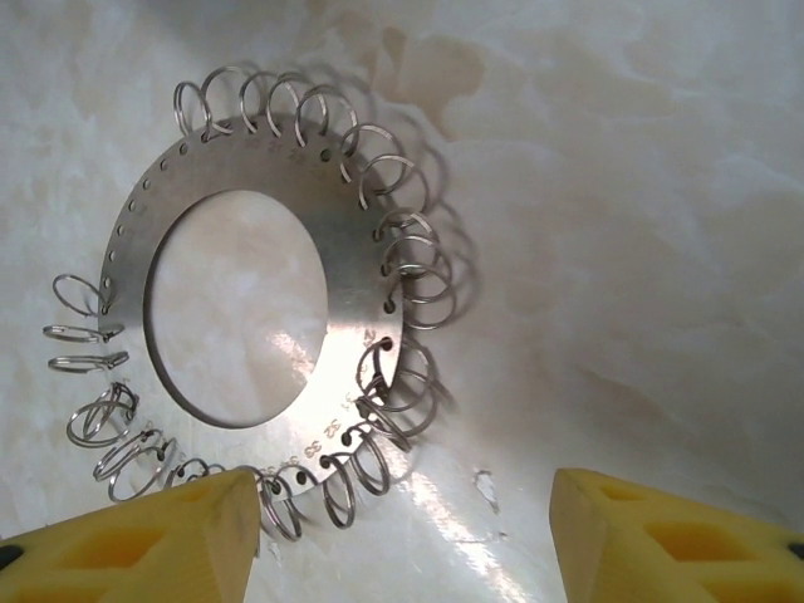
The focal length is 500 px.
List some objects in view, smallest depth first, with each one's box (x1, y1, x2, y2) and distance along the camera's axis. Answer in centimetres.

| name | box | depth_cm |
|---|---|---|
| small metal wire ring | [356, 397, 412, 452] | 15.1 |
| small metal wire ring | [381, 234, 452, 281] | 15.1 |
| small metal wire ring | [372, 207, 440, 242] | 15.2 |
| small metal wire ring | [339, 123, 407, 195] | 15.2 |
| small metal wire ring | [347, 423, 391, 496] | 15.9 |
| small metal wire ring | [320, 455, 356, 529] | 16.3 |
| small metal wire ring | [294, 84, 358, 153] | 16.6 |
| metal ring plate | [98, 116, 403, 495] | 16.9 |
| small metal wire ring | [265, 72, 329, 137] | 17.1 |
| small metal wire ring | [65, 401, 129, 448] | 19.4 |
| small metal wire ring | [173, 80, 212, 136] | 19.4 |
| small metal wire ring | [92, 428, 162, 481] | 20.8 |
| small metal wire ring | [48, 352, 129, 374] | 21.6 |
| small metal wire ring | [43, 324, 123, 344] | 22.0 |

